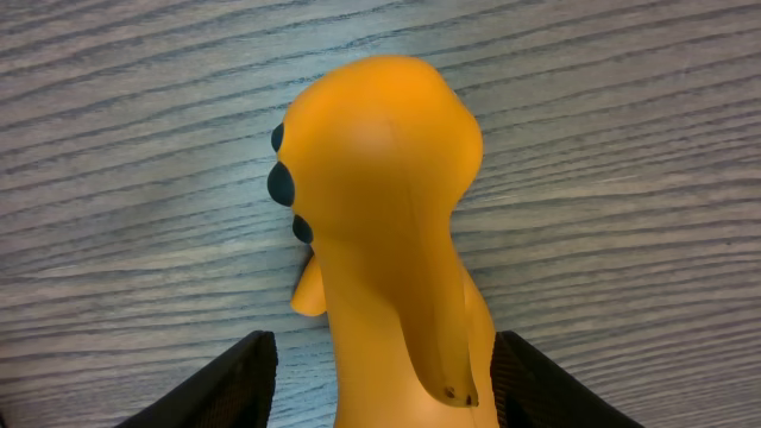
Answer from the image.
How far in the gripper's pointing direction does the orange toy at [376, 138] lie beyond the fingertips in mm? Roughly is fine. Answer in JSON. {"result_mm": 31}
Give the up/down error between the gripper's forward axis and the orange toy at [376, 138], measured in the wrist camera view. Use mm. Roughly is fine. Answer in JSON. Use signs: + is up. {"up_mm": 46}
